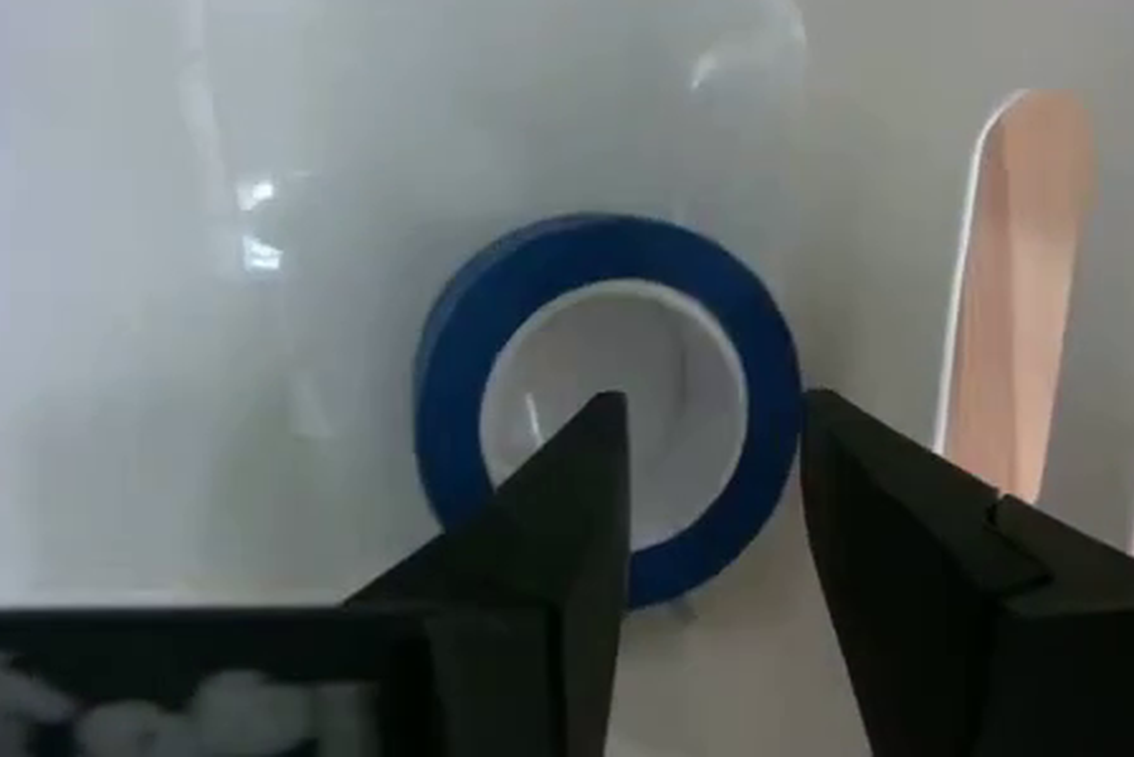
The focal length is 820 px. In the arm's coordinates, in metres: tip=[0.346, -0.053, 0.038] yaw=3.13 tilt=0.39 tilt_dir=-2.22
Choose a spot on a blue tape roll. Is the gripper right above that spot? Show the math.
Blue tape roll: at (765, 408)
Spot straight below the gripper: (661, 396)
Error right in the picture ≈ 0.011 m
Error up in the picture ≈ 0.001 m
Picture right, in the arm's axes = (cos(yaw), sin(yaw)) = (cos(3.13), sin(3.13)) = (-1.000, 0.012)
Picture up, in the arm's axes = (-sin(yaw), cos(yaw)) = (-0.012, -1.000)
Move = error right × picture right + error up × picture up = 0.011 × (-1.000, 0.012) + 0.001 × (-0.012, -1.000) = (-0.011, -0.001) m
Target = tip + move = (0.346, -0.053) + (-0.011, -0.001) = (0.335, -0.054) m
Length of the move = √((-0.011)² + (-0.001)²) = 0.011 m
Lined up (within 0.02 m)? 0.011 < 0.02, so yes
